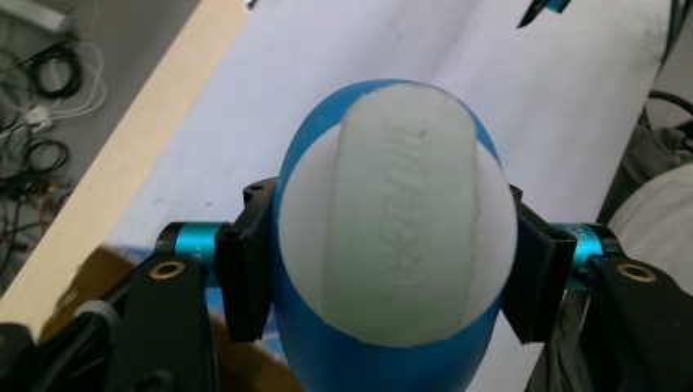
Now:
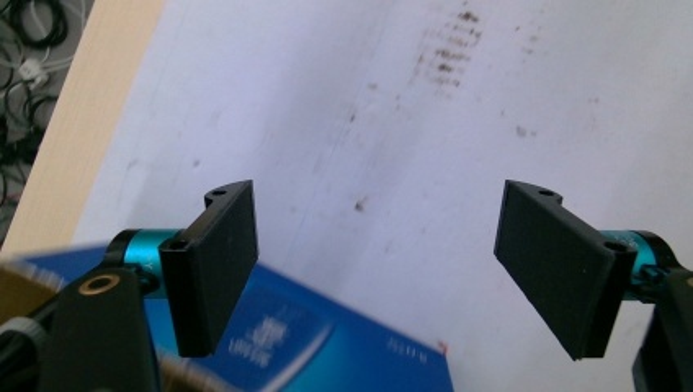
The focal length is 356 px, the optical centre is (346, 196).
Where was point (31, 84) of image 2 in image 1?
[35, 127]
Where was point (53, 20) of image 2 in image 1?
[69, 76]
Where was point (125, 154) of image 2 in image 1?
[153, 192]
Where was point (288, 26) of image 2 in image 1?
[289, 115]
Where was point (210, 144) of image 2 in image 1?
[221, 191]
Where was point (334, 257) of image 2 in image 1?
hidden
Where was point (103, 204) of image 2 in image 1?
[128, 230]
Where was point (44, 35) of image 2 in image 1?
[58, 87]
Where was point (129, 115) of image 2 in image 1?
[162, 164]
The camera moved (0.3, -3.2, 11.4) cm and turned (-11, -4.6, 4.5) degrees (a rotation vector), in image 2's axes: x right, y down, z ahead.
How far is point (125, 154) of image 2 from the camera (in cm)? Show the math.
Same point in image 1: (153, 192)
Lens distortion: small
With the camera's turn undone = (153, 192) rotated by (11, 4.6, -4.5) degrees = (183, 138)
Disparity in x = 183 - 125 = 58 px
Pixels from centre = 183 - 346 = -163 px
Depth = (focal length · move right - pixels from centre · move ahead) / disparity = (356 · 0.3 - (-163) · 11.4) / 58 = (106.8 - (-1858.2)) / 58 = 1965 / 58 = 33.9 cm
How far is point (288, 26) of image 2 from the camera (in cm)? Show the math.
Same point in image 1: (289, 115)
Lens distortion: small
With the camera's turn undone = (289, 115) rotated by (11, 4.6, -4.5) degrees = (306, 44)
Disparity in x = 306 - 288 = 18 px
Pixels from centre = 306 - 346 = -40 px
Depth = (focal length · move right - pixels from centre · move ahead) / disparity = (356 · 0.3 - (-40) · 11.4) / 18 = (106.8 - (-456)) / 18 = 562.8 / 18 = 31.3 cm
